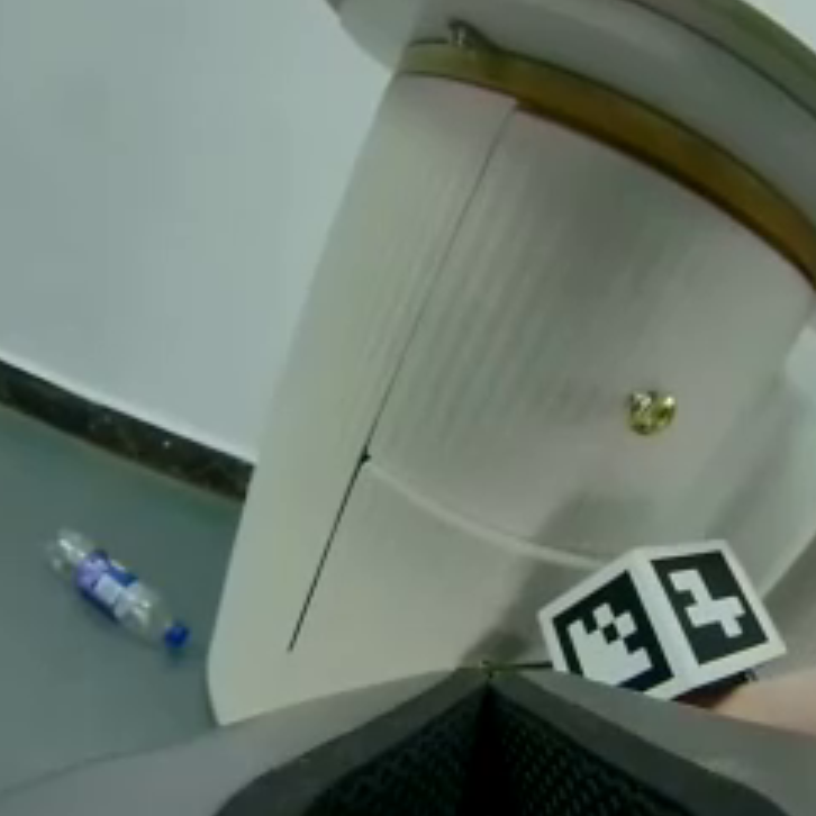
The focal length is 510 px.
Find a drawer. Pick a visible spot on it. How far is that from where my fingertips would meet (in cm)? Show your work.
Where the fingertips would meet: at (512, 664), depth: about 11.0 cm
Drawer: at (591, 284), depth: about 24.9 cm
Forward = object depth - fingertip depth = 24.9 - 11.0 = 13.9 cm
Right of the fingertips: about 5.0 cm
Down from the fingertips: about -12.7 cm
Distance = sqrt(forward^2 + right^2 + down^2) = sqrt(13.9^2 + 5.0^2 + (-12.7)^2) = 19.5 cm
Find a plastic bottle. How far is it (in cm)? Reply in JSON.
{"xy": [106, 585], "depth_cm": 57.1}
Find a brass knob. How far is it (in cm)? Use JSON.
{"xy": [652, 409], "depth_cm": 26.9}
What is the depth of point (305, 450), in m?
0.364
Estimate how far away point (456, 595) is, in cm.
32.1
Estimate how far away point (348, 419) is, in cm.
33.0
